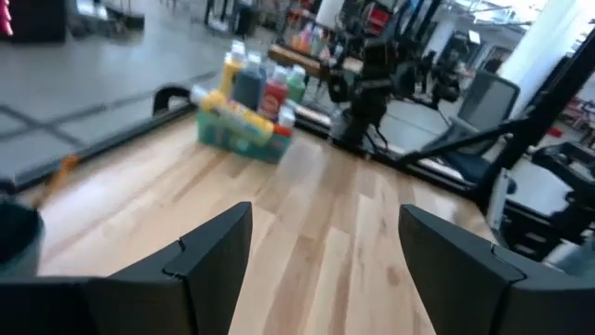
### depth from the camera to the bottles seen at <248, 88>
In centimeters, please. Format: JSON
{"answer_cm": 60.5}

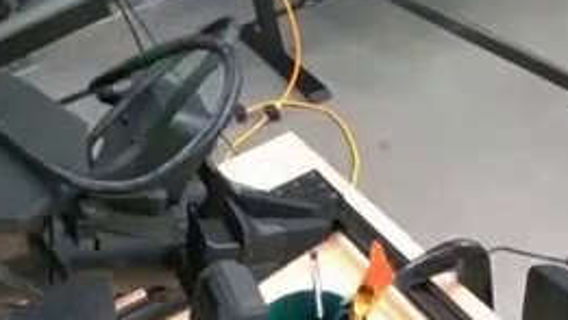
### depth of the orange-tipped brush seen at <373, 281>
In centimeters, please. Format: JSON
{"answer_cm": 41.0}

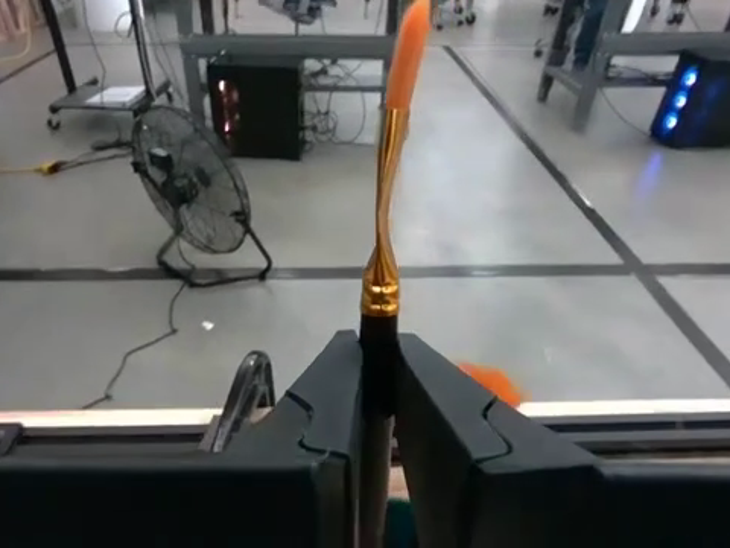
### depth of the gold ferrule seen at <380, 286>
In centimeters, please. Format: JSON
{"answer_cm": 9.8}

